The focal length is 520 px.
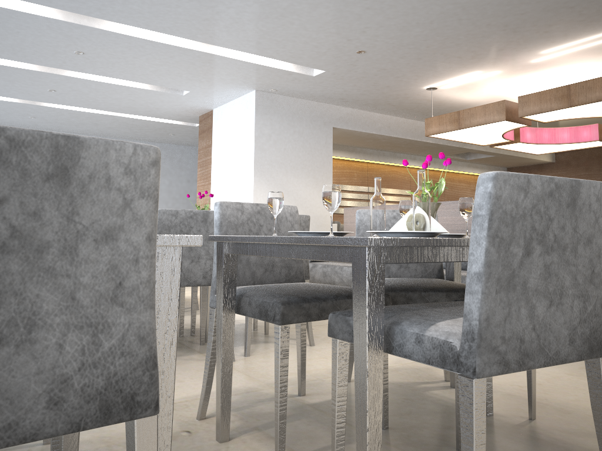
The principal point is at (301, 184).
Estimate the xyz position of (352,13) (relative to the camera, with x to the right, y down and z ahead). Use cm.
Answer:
(43, -144, 435)

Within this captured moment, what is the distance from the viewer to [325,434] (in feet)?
5.47

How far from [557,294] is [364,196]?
26.9 ft

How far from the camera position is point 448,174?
416 inches

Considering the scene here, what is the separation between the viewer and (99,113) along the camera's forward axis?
318 inches

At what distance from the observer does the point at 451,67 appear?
18.8ft

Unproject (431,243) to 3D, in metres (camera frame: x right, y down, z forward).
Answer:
(0.29, 0.13, 1.15)

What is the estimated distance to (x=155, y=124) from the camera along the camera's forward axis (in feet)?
29.0

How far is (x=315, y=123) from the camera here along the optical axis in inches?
282

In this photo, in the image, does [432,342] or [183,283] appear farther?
[183,283]

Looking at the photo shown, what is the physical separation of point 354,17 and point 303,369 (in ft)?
10.6

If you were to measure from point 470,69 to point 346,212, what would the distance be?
7.41ft

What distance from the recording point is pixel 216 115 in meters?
7.61

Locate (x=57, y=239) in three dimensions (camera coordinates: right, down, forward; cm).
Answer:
(-31, 7, 65)

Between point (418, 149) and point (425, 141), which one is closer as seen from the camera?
point (425, 141)

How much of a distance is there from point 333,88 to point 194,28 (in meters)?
2.31

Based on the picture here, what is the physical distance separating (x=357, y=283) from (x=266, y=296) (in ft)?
1.81

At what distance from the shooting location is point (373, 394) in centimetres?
106

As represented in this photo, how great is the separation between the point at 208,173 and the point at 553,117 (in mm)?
4662

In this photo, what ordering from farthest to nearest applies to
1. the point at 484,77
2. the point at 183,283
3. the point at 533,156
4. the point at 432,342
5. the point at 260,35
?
1. the point at 533,156
2. the point at 484,77
3. the point at 260,35
4. the point at 183,283
5. the point at 432,342

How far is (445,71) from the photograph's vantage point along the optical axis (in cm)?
584

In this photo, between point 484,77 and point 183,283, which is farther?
point 484,77

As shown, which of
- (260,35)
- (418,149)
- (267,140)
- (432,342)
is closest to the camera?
(432,342)
